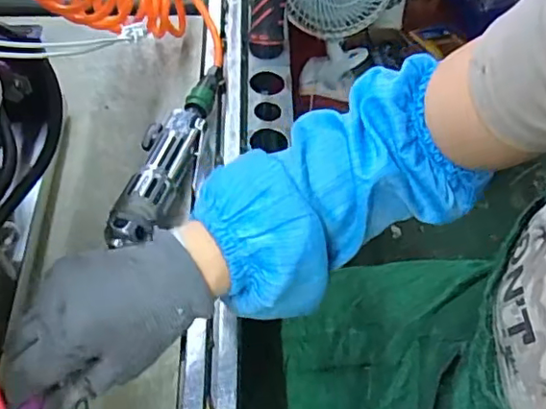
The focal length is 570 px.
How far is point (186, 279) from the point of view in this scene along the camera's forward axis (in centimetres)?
33.8

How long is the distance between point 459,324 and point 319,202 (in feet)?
0.624

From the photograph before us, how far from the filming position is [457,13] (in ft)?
4.112

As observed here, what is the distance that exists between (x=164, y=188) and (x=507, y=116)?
287 millimetres

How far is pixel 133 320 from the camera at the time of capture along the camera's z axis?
12.43 inches

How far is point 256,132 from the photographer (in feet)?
1.977

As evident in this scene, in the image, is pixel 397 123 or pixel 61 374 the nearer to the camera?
pixel 61 374

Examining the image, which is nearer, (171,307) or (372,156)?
(171,307)

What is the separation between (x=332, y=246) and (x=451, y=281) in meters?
0.196

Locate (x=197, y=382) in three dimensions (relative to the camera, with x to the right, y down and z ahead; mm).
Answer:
(-57, 134, 431)

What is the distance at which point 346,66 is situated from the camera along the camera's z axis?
109.3cm

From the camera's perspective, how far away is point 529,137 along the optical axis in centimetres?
32.0

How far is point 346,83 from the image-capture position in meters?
1.110

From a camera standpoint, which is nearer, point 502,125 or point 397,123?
point 502,125

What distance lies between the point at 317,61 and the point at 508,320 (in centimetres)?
89.9

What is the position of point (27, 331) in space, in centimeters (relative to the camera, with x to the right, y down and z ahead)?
(-13.5, 7.0, 31.0)

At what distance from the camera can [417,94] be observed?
379mm

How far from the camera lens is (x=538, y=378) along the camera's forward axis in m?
0.255

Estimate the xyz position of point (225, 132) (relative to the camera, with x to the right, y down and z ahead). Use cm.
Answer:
(-4.7, -7.2, 56.8)

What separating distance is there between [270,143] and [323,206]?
9.43 inches

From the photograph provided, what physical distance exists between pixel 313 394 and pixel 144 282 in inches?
11.56

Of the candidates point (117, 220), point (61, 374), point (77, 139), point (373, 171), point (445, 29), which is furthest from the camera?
point (445, 29)

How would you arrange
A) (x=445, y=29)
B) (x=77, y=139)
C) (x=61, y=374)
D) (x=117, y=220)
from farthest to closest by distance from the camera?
(x=445, y=29)
(x=77, y=139)
(x=117, y=220)
(x=61, y=374)
